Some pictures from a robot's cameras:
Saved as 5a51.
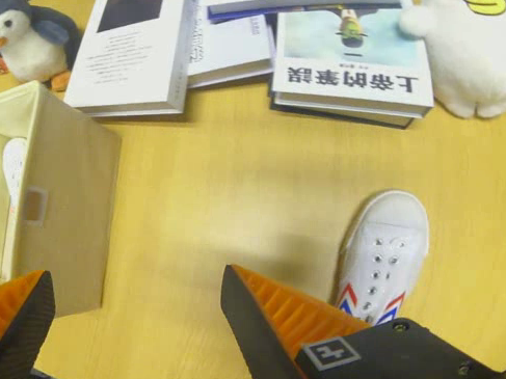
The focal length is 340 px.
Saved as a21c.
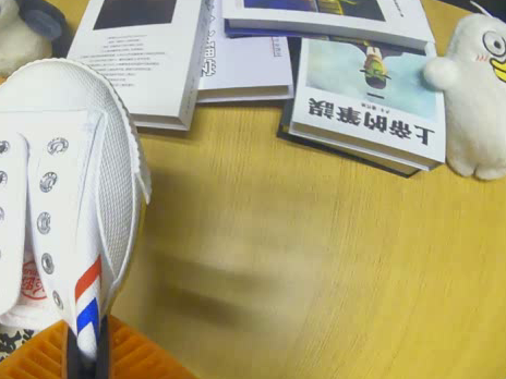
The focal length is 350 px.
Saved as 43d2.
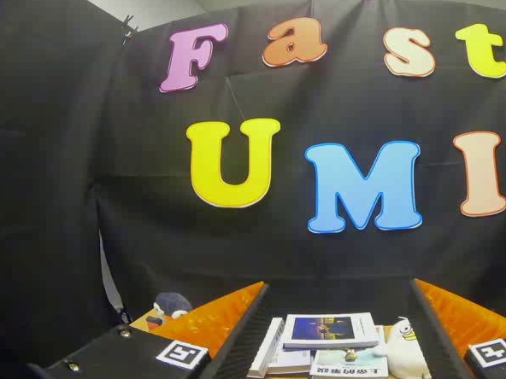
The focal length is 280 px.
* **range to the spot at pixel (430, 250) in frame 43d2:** 65 centimetres
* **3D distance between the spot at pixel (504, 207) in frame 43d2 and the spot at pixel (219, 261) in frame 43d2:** 91 centimetres
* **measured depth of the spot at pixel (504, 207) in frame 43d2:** 55 centimetres
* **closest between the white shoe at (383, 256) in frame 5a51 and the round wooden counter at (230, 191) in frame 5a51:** The white shoe
